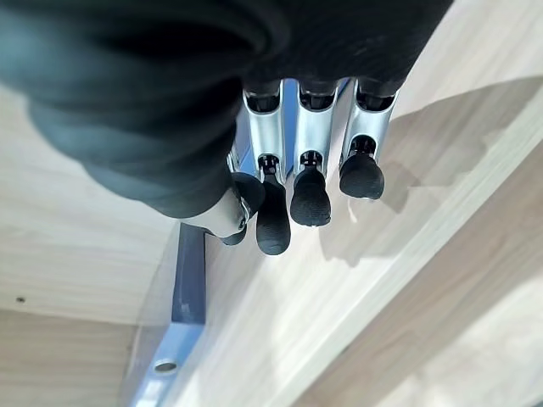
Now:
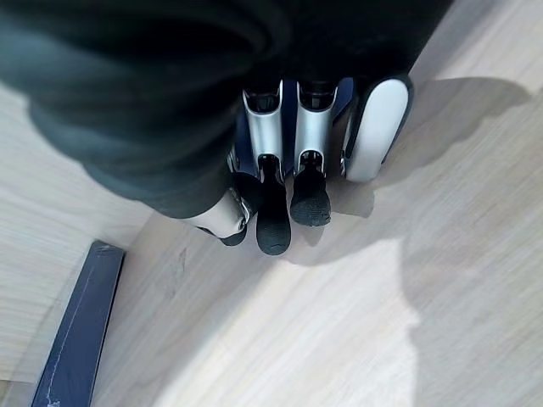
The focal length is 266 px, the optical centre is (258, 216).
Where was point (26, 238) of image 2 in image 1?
[138, 206]
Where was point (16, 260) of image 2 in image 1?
[132, 223]
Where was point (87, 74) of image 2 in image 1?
on the gripper
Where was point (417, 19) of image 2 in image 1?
on the gripper
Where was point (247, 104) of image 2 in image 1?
on the gripper
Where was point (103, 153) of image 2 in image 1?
on the gripper
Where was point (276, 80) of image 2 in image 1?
on the gripper
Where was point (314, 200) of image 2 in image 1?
on the gripper
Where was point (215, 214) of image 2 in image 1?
on the gripper
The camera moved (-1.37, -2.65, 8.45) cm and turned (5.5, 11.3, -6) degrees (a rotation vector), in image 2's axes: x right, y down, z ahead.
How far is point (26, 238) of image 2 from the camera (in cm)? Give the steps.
Match in image 1: (138, 206)
Lens distortion: small
Corrected for the turn = (138, 206) rotated by (-5.5, -11.3, 6) degrees = (69, 215)
Parallax in x = 69 - 26 = 43 px
Pixels from centre = 69 - 258 = -189 px
Depth = (focal length * move right - pixels from centre * move ahead) / parallax = (266 * (-1.37) - (-189) * 8.45) / 43 = (-364.42 - (-1597.05)) / 43 = 1232.63 / 43 = 28.7 cm
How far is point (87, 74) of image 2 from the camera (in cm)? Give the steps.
Match in image 1: it moves with the camera, so can't triangulate
Depth by eye: about 4.0 cm
